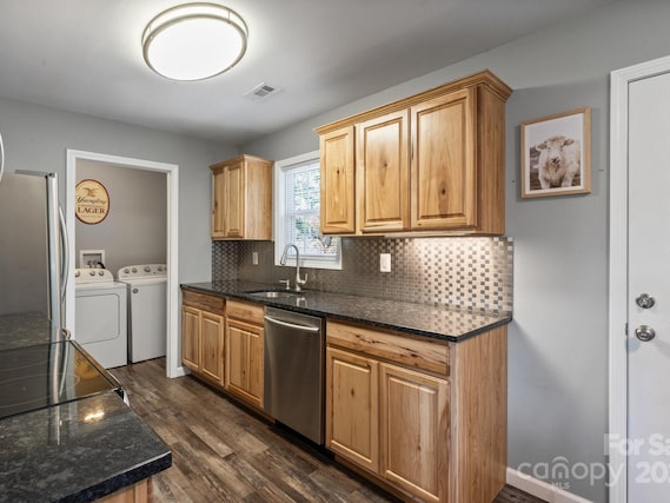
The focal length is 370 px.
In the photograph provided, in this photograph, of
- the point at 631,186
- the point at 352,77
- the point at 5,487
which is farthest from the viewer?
the point at 352,77

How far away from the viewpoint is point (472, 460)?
1.70 metres

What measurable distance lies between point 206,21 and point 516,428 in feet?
8.45

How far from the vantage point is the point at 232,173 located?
369 cm

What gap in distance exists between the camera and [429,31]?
1941 mm

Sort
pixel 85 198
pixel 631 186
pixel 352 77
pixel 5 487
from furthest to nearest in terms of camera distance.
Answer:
1. pixel 85 198
2. pixel 352 77
3. pixel 631 186
4. pixel 5 487

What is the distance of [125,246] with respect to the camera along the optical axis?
16.6ft

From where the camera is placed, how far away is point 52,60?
2.34 metres

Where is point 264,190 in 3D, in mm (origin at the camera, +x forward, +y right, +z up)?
(3661, -690, 601)

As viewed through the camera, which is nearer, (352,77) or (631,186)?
(631,186)

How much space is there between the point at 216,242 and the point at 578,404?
3.53m

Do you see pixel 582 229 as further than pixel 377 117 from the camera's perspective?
No

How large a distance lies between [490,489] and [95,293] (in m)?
3.90

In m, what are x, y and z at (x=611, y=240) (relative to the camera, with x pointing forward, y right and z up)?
(1.66, 1.28, 0.05)

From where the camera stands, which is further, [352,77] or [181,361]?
[181,361]

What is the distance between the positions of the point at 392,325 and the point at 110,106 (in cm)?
289

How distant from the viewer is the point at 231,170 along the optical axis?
12.2 feet

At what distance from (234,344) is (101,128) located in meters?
2.25

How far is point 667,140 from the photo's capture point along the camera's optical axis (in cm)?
153

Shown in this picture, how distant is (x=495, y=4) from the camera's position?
1.72 meters

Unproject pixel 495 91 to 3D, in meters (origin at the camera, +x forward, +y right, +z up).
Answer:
(1.91, 0.84, 0.84)

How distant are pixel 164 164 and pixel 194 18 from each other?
7.39 ft

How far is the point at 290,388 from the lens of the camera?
7.99 ft
